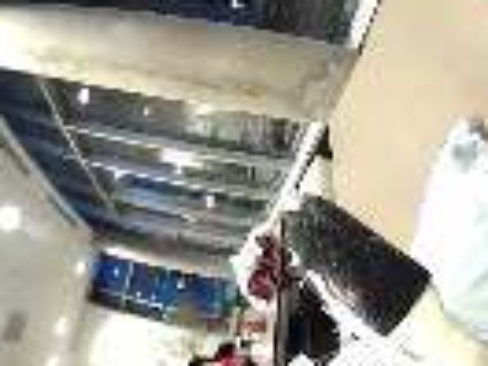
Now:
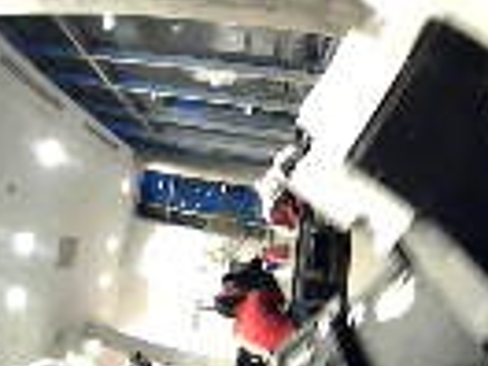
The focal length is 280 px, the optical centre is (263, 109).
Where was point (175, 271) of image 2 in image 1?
[130, 363]
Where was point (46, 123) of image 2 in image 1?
[9, 187]
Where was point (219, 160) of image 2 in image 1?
[179, 249]
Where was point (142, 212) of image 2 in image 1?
[95, 298]
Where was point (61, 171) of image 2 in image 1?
[17, 239]
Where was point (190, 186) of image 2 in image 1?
[147, 275]
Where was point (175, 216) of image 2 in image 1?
[130, 305]
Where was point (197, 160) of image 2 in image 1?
[156, 248]
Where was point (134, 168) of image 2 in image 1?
[91, 250]
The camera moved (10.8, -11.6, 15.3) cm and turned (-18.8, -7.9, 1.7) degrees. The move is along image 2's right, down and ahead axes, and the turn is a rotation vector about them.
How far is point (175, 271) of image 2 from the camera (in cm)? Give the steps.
In image 1: (130, 363)
Lens distortion: too large to triangulate
Estimated depth ≈ 602.7 cm
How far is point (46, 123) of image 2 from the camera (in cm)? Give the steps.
In image 1: (9, 187)
Lens distortion: too large to triangulate
Estimated depth ≈ 376.5 cm
